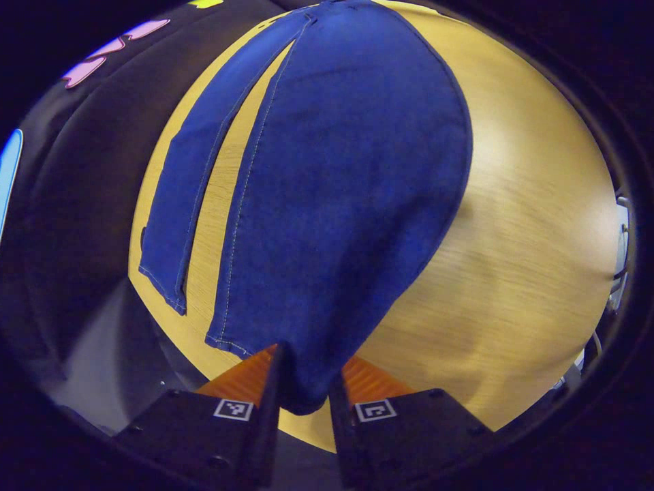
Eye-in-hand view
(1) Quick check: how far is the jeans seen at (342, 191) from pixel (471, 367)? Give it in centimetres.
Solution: Close to 16.5 centimetres.
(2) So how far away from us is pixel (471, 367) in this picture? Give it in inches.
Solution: Roughly 3.9 inches from the viewpoint.
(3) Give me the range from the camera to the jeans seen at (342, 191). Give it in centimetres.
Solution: About 14.3 centimetres.
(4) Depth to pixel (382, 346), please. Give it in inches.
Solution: Depth: 5.1 inches.
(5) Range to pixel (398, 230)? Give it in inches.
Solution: I'd say 5.0 inches.
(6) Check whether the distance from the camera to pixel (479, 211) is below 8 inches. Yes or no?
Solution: yes
